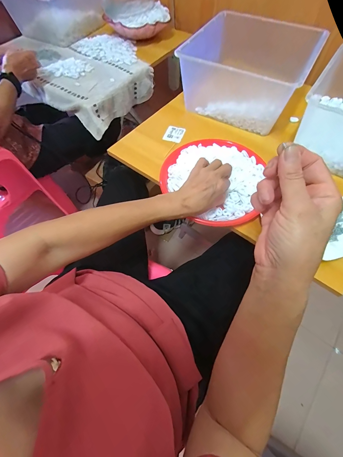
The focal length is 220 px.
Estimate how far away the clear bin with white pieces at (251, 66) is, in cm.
58.2
